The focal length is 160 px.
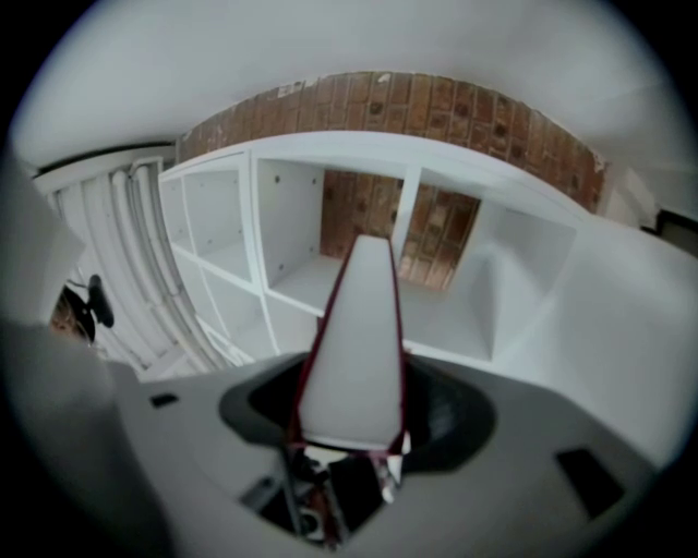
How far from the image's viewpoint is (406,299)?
372 millimetres

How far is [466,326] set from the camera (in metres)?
0.30

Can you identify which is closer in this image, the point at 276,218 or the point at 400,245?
the point at 400,245

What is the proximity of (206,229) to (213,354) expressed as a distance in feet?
5.57

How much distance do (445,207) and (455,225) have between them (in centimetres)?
5.7

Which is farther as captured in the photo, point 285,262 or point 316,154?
point 285,262

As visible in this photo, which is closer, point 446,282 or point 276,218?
point 276,218

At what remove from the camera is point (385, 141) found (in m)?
0.15

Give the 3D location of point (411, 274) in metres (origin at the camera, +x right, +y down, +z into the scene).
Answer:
(0.194, -0.005, 0.523)

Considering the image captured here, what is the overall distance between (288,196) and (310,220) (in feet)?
0.36

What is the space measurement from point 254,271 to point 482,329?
0.49 meters

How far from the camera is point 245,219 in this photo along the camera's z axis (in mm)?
260

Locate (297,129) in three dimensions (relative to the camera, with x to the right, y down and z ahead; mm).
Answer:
(-182, -482, 422)

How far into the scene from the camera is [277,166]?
0.24 m

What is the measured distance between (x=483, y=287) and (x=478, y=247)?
96 mm

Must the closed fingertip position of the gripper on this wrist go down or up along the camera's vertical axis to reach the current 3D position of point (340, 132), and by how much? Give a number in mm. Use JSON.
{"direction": "up", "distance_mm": 217}

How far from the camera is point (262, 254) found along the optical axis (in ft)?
0.95

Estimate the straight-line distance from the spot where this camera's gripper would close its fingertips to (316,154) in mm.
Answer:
221

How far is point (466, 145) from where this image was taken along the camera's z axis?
31.2 centimetres

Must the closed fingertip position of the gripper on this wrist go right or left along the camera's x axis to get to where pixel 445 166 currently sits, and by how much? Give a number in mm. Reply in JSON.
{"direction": "right", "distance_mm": 105}

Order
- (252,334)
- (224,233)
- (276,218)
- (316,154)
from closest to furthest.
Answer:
1. (316,154)
2. (276,218)
3. (224,233)
4. (252,334)

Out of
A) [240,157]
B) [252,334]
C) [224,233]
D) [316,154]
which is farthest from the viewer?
[252,334]

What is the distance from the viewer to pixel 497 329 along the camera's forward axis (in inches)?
9.37

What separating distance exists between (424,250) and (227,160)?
0.53m

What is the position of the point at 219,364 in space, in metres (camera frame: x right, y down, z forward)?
(-1.500, 1.008, 1.436)

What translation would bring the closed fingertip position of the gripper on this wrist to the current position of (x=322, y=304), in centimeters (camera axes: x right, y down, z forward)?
(-5.1, 0.3, 20.5)

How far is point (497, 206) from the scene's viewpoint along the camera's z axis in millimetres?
287
